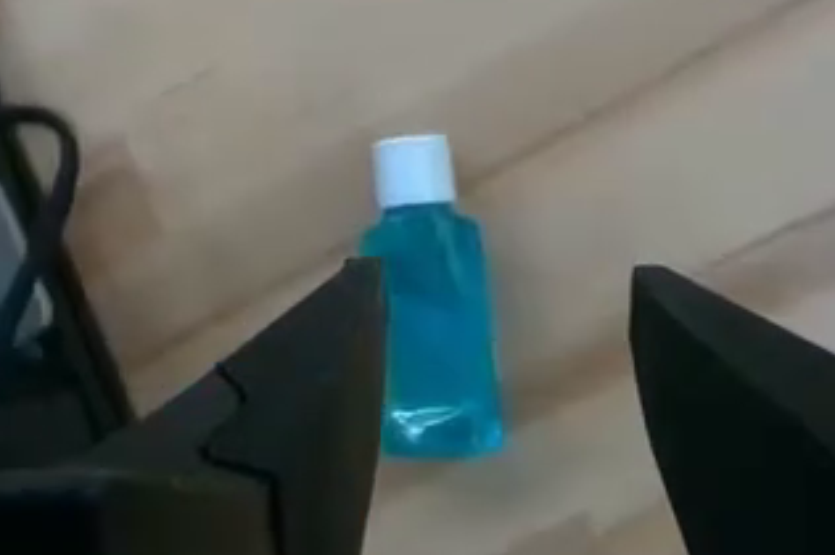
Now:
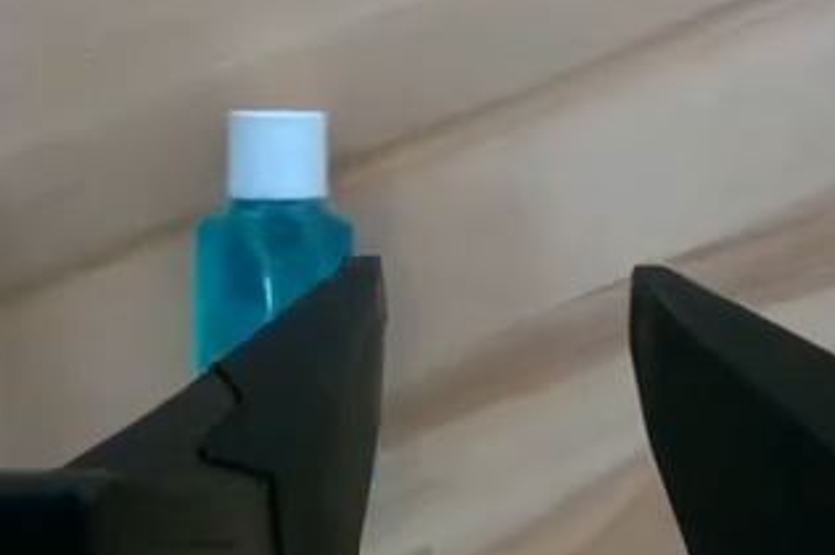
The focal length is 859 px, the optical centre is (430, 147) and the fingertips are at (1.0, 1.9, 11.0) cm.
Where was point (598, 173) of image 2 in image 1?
[698, 157]
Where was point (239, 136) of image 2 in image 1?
[380, 159]
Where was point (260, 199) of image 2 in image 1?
[402, 206]
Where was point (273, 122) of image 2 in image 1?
[405, 146]
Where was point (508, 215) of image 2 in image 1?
[624, 202]
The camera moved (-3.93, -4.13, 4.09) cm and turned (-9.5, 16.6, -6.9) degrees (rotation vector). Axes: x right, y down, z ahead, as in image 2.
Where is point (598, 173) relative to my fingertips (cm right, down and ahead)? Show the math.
In image 1: (698, 157)
Lens distortion: small
Without the rotation = (698, 157) rotated by (9.5, -16.6, 6.9) degrees = (448, 32)
Shift in x = 448 - 598 = -150 px
Pixels from centre = 448 - 430 = 18 px
Depth = (focal length * move right - pixels from centre * move ahead) / shift = (859 * (-3.93) - 18 * 4.09) / (-150) = (-3375.87 - 73.62) / (-150) = -3449.49 / (-150) = 23.0 cm
Right of the camera = (x - centre x) * depth / focal length = (598 - 430) * 23.0 / 859 = 4.5 cm
Down from the camera = (y - centre y) * depth / focal length = (173 - 147) * 23.0 / 859 = 0.7 cm
Offset = (right, down, depth) - fingertips = (4.5, 0.7, 23.0) - (1.0, 1.9, 11.0) = (3.5, -1.2, 12.0) cm
Between the fingers? no
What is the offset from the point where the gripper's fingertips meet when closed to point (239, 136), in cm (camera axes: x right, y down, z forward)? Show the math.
In image 1: (380, 159)
Lens distortion: small
Without the rotation = (380, 159) rotated by (9.5, -16.6, 6.9) degrees = (124, -11)
Shift in y = -11 - 136 = -147 px
Pixels from centre = -11 - 147 = -158 px
Depth = (focal length * move down - pixels from centre * move ahead) / shift = (859 * (-4.13) - (-158) * 4.09) / (-147) = (-3547.67 - (-646.22)) / (-147) = -2901.45 / (-147) = 19.7 cm
Right of the camera = (x - centre x) * depth / focal length = (239 - 430) * 19.7 / 859 = -4.4 cm
Down from the camera = (y - centre y) * depth / focal length = (136 - 147) * 19.7 / 859 = -0.3 cm
Offset = (right, down, depth) - fingertips = (-4.4, -0.3, 19.7) - (1.0, 1.9, 11.0) = (-5.4, -2.2, 8.7) cm
Between the fingers? no
